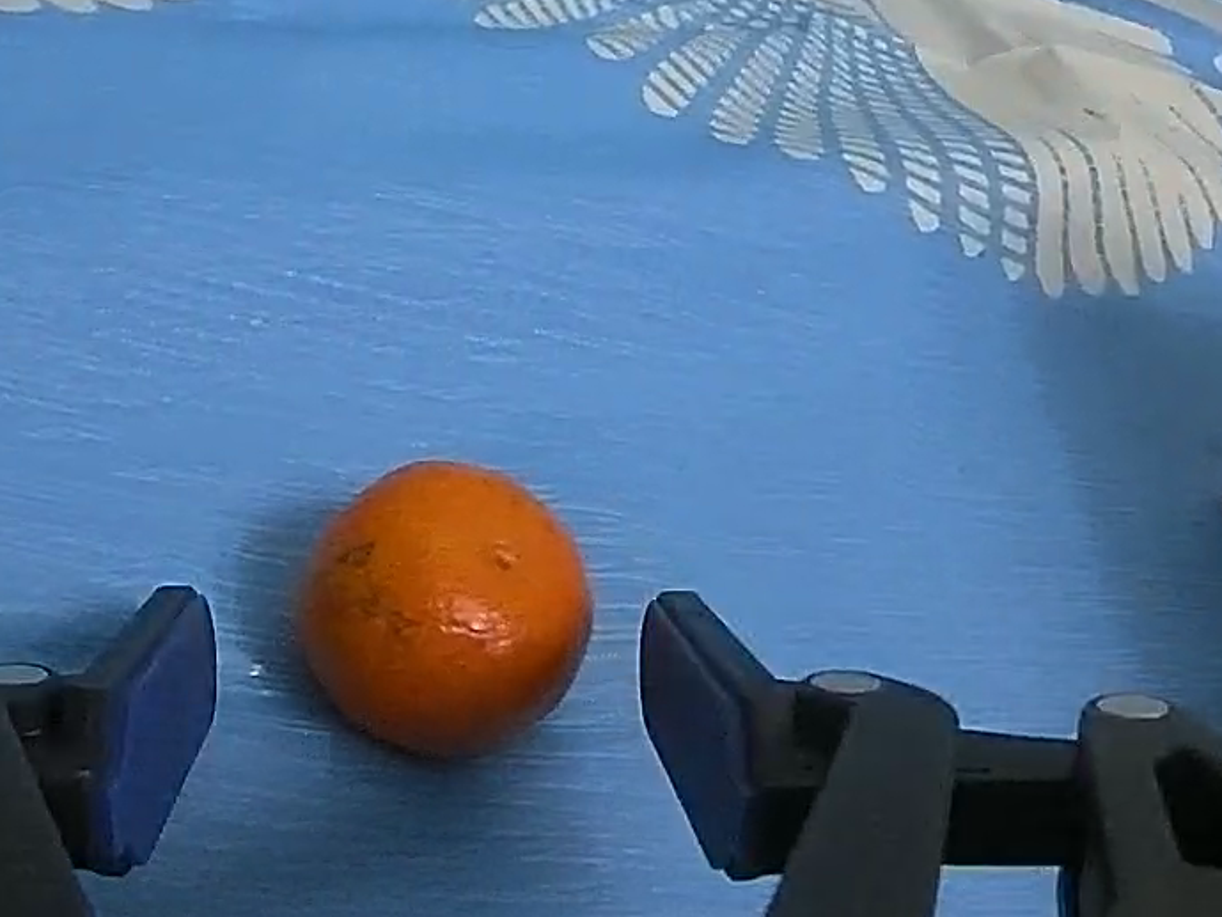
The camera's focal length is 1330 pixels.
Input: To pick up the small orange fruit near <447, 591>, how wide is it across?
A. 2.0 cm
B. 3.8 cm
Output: B
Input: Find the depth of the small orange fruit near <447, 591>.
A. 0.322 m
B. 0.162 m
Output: B
